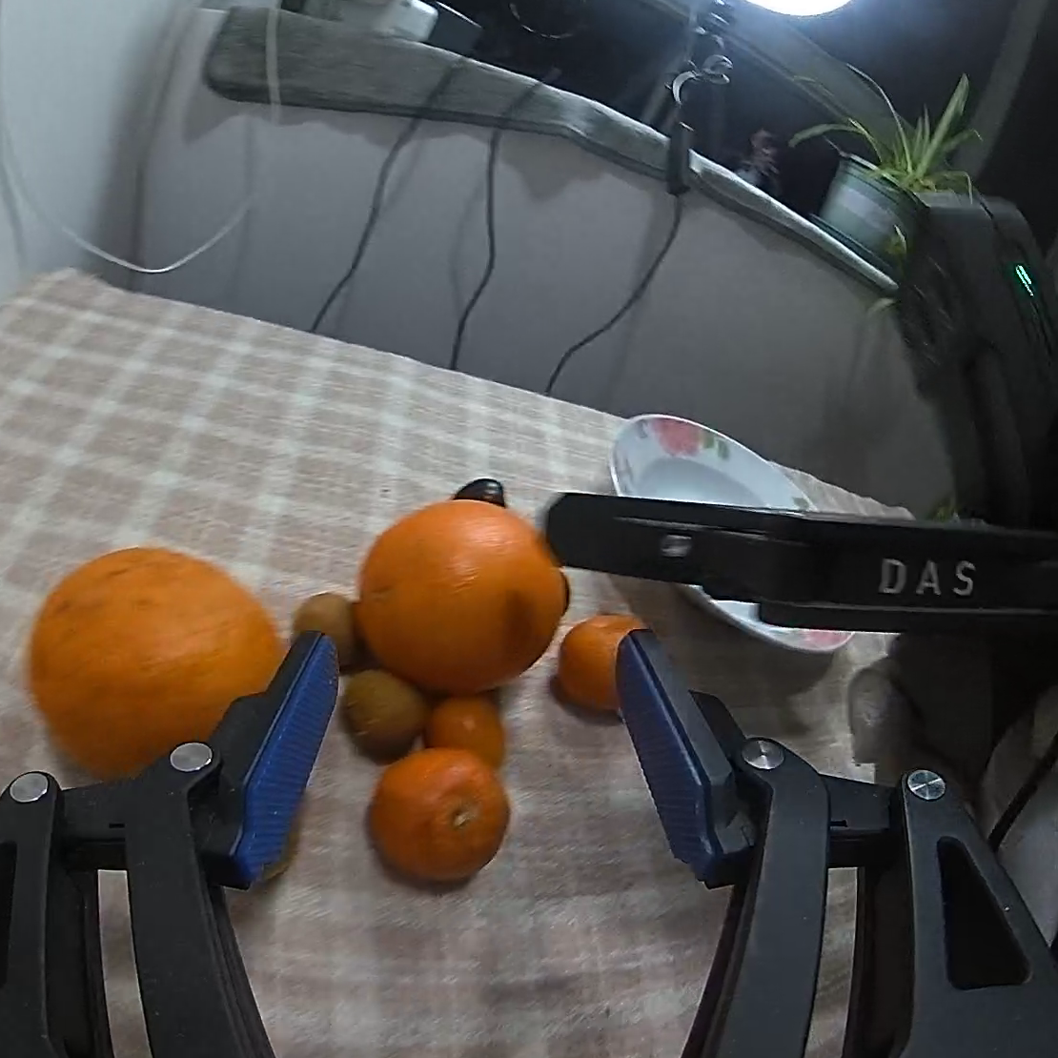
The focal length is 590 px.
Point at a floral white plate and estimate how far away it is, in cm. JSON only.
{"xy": [661, 457], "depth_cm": 34.2}
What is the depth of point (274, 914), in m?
0.122
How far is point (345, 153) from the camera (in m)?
0.428
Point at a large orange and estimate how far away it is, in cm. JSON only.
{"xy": [459, 590], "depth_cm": 16.6}
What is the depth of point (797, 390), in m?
0.614
